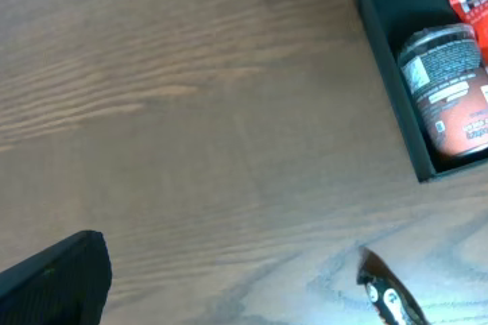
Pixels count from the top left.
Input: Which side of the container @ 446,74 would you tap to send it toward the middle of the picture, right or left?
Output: right
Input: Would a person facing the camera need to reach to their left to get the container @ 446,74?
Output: yes
